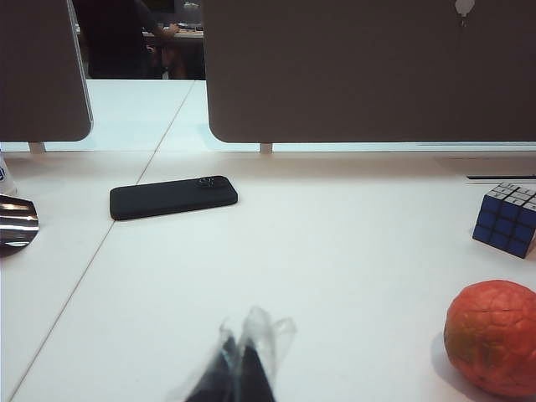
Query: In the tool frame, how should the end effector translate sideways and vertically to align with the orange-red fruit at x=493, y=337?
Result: 5.7 inches to the right, 4.4 inches down
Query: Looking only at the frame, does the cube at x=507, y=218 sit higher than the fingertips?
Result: yes
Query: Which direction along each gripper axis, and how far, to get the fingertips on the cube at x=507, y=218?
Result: 10.2 inches to the right, 5.5 inches down, 11.6 inches forward
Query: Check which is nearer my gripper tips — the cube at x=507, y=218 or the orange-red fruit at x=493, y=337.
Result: the orange-red fruit
